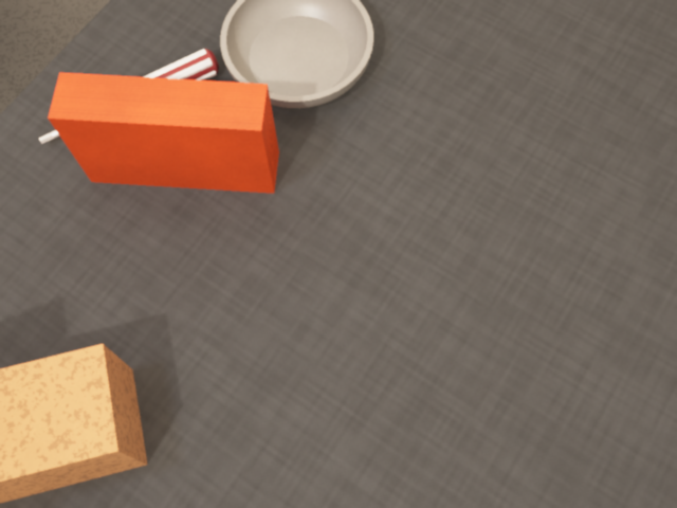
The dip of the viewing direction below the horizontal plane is 68 degrees.
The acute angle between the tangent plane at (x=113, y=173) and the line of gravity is 0 degrees.
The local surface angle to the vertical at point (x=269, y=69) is 90 degrees.
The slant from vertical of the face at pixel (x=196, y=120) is 90 degrees.
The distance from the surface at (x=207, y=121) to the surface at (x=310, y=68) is 14.6 cm.
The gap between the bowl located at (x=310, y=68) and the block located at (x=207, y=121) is 2.7 cm.
